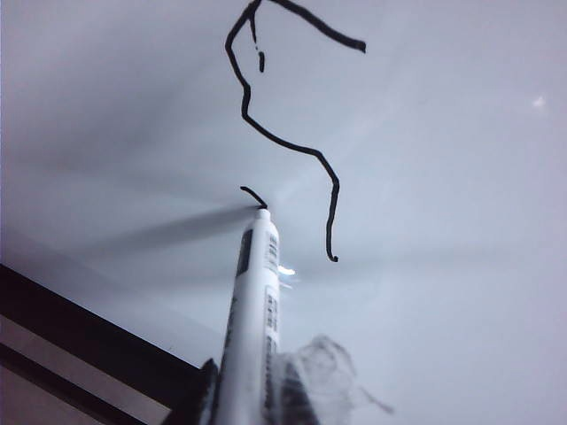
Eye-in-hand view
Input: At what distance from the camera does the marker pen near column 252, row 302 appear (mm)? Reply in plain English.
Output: Looking through the camera, the marker pen near column 252, row 302 is about 116mm away.
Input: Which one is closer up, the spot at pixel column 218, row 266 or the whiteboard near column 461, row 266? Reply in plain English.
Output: Looking at the spot at pixel column 218, row 266 and the whiteboard near column 461, row 266, what sits nearer the lens is the whiteboard near column 461, row 266.
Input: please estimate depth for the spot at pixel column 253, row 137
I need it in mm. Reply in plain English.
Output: From where the picture was taken, the spot at pixel column 253, row 137 is about 164mm away.
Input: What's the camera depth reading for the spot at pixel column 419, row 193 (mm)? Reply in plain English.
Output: The range from the camera to the spot at pixel column 419, row 193 is 150mm.
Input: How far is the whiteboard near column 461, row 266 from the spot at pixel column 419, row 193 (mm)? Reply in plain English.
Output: Measured point to point, the whiteboard near column 461, row 266 and the spot at pixel column 419, row 193 are 39mm apart.
